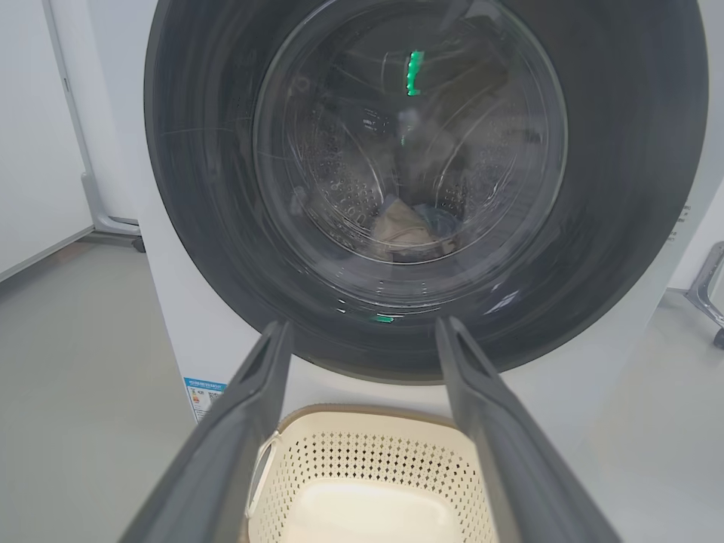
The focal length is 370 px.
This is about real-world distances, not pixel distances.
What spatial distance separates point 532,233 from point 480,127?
0.11 metres

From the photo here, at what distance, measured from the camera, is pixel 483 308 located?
0.38 m

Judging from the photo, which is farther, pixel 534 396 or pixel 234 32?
pixel 534 396

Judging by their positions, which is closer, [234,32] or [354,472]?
[234,32]

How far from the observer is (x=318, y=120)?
1.215 feet

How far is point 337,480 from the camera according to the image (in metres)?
0.49

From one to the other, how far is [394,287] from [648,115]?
0.26 meters

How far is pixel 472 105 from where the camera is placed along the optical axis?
13.65 inches

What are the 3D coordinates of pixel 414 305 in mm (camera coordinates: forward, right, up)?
(410, 59, -38)

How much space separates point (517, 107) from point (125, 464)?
0.61m

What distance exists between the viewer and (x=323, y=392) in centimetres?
46.1

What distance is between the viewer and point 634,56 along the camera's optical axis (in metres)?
0.27

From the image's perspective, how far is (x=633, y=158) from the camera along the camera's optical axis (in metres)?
0.29

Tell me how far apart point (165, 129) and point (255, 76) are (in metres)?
0.09

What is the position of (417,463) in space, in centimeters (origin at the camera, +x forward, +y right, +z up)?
(47.3, 7.3, -25.3)

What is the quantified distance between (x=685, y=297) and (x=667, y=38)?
3.551 ft

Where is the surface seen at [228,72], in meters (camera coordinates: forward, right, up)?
(0.323, -0.115, 0.172)

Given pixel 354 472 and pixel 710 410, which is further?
pixel 710 410

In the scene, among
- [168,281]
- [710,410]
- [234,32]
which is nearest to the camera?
[234,32]

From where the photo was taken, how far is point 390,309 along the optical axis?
413 millimetres

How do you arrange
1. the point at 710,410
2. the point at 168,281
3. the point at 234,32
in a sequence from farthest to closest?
the point at 710,410 → the point at 168,281 → the point at 234,32

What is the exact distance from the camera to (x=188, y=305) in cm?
45.1

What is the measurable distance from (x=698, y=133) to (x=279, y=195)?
0.36 m
